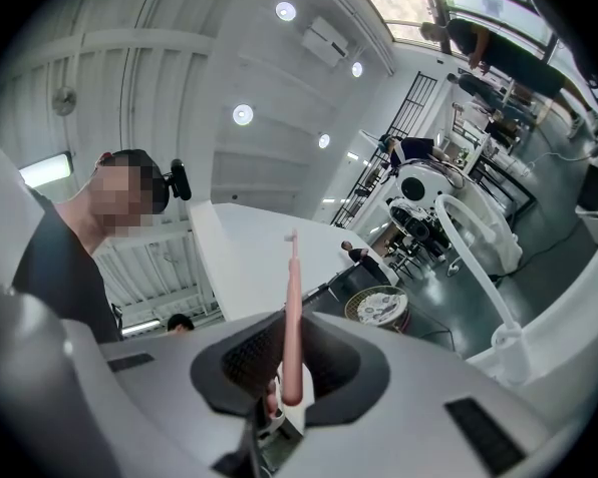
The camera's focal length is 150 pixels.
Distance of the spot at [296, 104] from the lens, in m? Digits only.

4.08

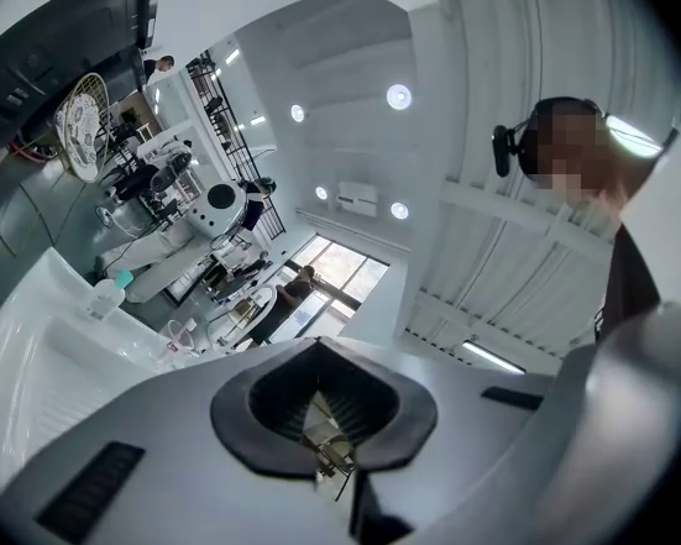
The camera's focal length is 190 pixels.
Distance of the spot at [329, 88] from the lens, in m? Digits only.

3.81

